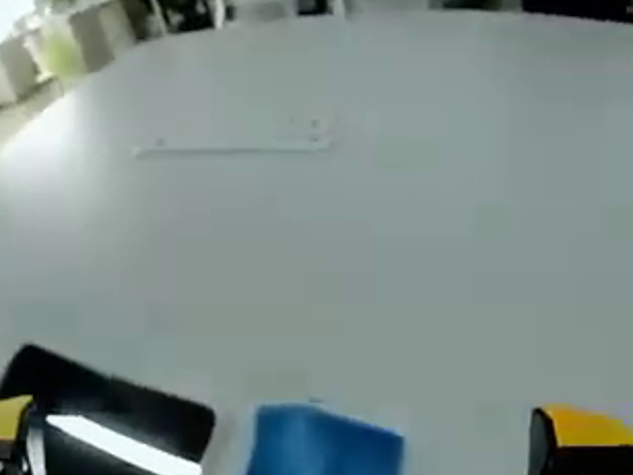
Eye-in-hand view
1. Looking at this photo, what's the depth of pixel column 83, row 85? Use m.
0.945
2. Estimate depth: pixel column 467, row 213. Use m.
0.395
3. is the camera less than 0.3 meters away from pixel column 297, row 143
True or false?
False.
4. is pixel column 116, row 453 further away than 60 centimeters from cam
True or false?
False.
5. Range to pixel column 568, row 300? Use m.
0.304
